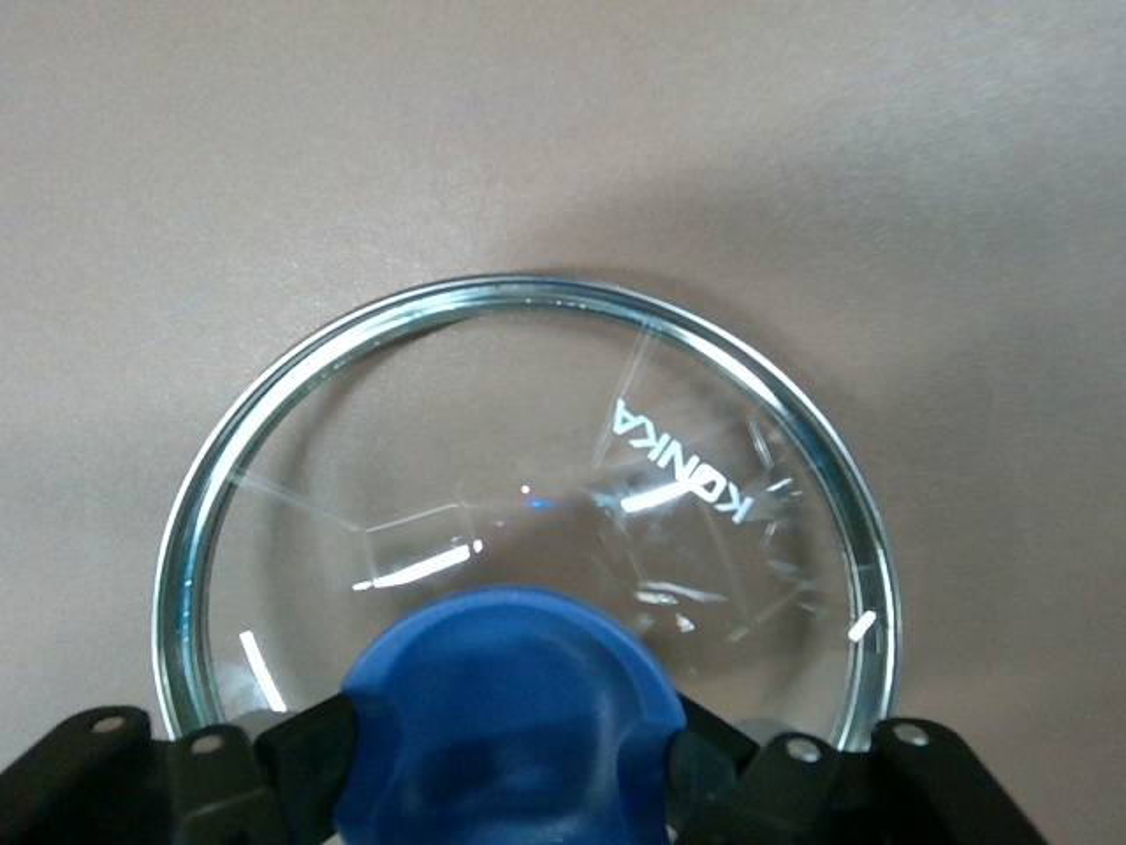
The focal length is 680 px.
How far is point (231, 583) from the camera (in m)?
0.185
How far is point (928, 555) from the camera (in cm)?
17.6
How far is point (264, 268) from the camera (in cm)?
17.1
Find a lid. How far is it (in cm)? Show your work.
Pixel: (565, 435)
Edges: (179, 501), (879, 516)
Size in the image = sqrt((879 - 179)**2 + (516 - 501)**2) = 700 px
True size ~ 17.5 cm
Depth = focal length * true size / size in the image = 680 * 17.5 / 700 = 17.0 cm
